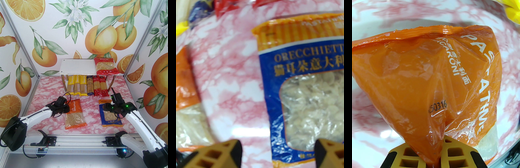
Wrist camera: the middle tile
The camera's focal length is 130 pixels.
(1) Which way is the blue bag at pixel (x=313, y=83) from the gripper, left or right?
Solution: right
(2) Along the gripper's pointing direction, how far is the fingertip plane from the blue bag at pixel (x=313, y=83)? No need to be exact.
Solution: approx. 10 cm
